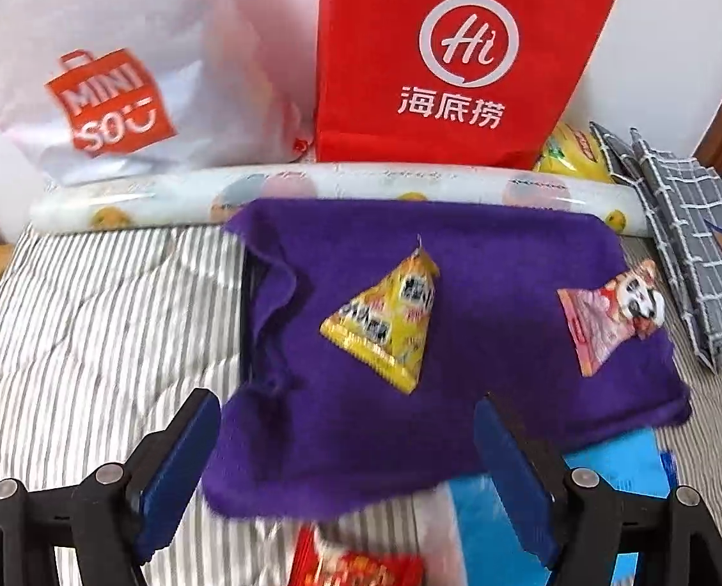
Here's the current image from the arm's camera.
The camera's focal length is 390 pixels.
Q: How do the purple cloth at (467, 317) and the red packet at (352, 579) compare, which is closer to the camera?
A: The red packet.
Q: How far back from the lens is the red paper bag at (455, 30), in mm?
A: Approximately 249 millimetres.
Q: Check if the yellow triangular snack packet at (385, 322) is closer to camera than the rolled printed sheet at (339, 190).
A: Yep.
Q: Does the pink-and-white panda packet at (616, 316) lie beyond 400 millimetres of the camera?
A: Nope.
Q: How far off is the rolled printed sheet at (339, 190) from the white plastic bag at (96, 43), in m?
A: Approximately 0.213 metres.
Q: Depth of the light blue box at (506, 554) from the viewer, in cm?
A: Approximately 14.2 centimetres.
